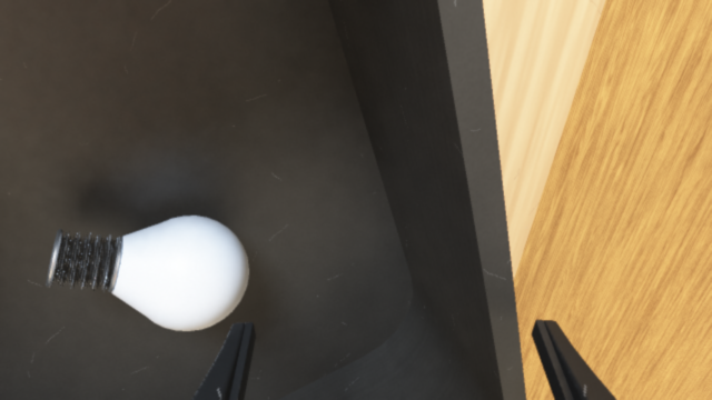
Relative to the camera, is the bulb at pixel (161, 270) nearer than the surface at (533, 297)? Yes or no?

yes

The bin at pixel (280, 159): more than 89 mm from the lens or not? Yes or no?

yes

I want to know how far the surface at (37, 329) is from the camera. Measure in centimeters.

17 cm from the camera.

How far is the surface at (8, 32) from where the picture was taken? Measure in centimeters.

The surface at (8, 32) sits about 12 cm away.

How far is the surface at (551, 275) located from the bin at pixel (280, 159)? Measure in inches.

~66 in

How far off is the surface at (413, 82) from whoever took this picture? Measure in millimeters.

Around 107 mm.

